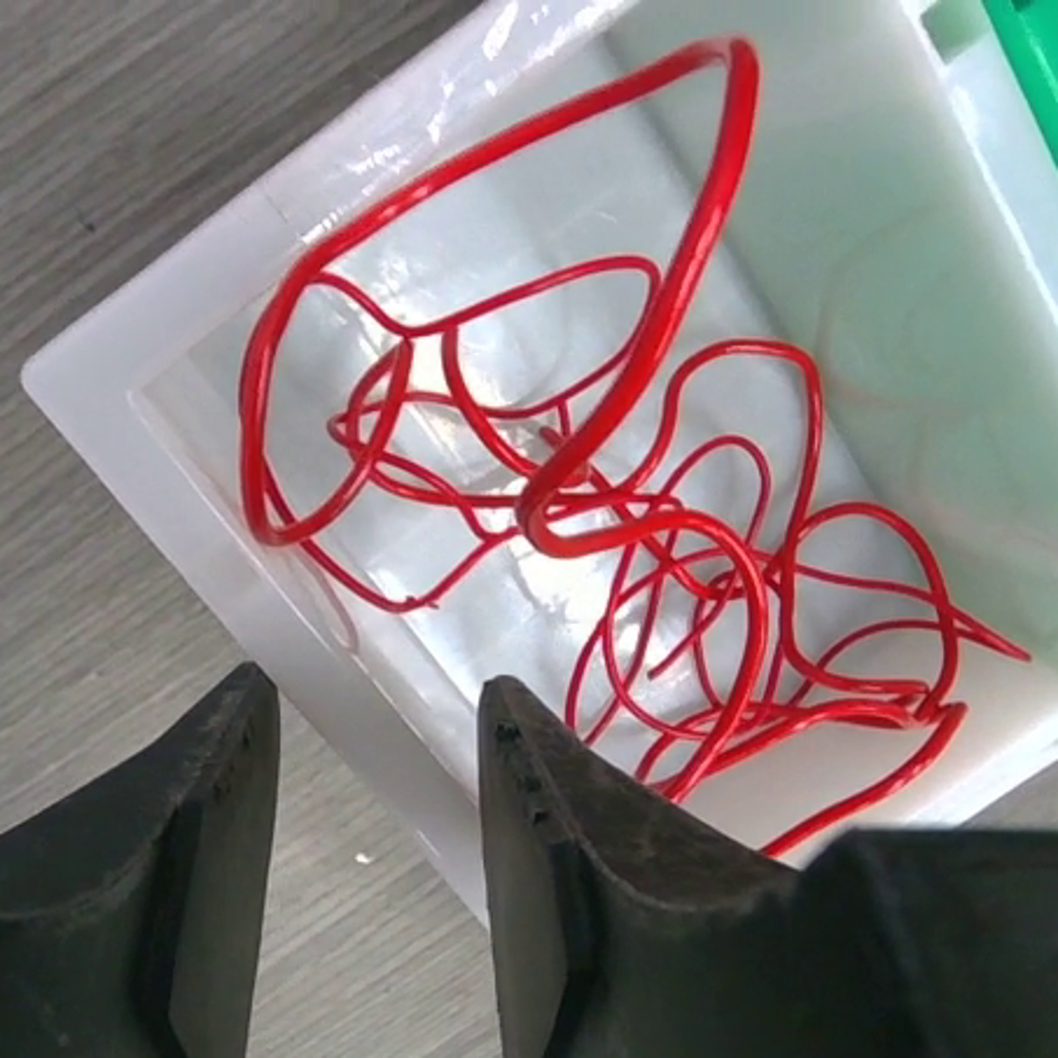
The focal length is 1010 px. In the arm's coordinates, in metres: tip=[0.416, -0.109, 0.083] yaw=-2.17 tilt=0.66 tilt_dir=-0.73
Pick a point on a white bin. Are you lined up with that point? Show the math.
White bin: pixel (909, 262)
Where the gripper would land if it went straight down: (372, 687)
Error right in the image ≈ 0.081 m
Error up in the image ≈ 0.062 m
Image right, in the arm's axes = (cos(yaw), sin(yaw)) = (cos(-2.17), sin(-2.17)) = (-0.564, -0.826)
Image up, in the arm's axes = (-sin(yaw), cos(yaw)) = (0.826, -0.564)
Move = error right · image right + error up · image up = 0.081 · (-0.564, -0.826) + 0.062 · (0.826, -0.564) = (0.006, -0.102) m
Goal = tip + move = (0.416, -0.109) + (0.006, -0.102) = (0.422, -0.211) m
Length of the move = √(0.006² + (-0.102)²) = 0.102 m
Lined up (within 0.02 m)? 0.102 ≥ 0.02, so no
